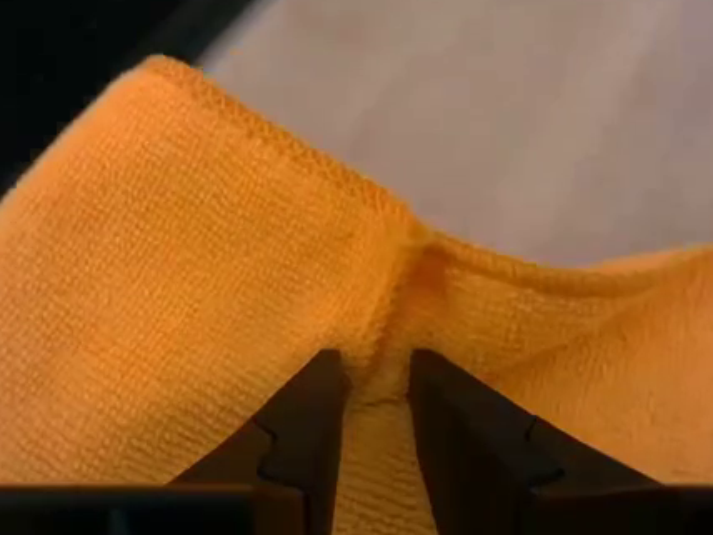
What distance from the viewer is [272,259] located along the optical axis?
4.29 inches

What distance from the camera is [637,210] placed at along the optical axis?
121mm

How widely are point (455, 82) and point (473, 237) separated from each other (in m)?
0.044

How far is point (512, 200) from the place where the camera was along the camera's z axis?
0.124m

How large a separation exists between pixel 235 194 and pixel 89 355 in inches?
1.70

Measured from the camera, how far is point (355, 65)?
0.469ft

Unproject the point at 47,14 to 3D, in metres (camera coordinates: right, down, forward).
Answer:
(-0.091, -0.074, 0.154)

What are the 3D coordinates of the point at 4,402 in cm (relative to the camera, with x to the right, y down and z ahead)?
(-6.8, 2.6, 10.0)

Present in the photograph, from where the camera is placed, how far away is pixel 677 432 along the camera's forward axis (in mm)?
102

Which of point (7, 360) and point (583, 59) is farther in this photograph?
point (583, 59)

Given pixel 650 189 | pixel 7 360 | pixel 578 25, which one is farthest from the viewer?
pixel 578 25

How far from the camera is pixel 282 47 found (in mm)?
147

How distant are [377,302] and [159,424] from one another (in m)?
0.048

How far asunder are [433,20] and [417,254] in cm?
7.6

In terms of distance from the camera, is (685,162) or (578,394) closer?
(578,394)

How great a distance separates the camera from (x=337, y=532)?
0.096m

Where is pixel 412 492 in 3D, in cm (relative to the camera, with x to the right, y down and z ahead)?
(1.0, 4.2, 10.0)

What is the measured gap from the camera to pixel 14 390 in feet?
0.329

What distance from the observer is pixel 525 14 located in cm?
14.6

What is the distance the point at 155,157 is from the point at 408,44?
0.075 meters

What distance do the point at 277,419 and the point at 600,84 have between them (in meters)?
0.115

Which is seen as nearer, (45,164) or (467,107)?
(45,164)

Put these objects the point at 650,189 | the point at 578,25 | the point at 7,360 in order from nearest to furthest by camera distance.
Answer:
the point at 7,360 → the point at 650,189 → the point at 578,25
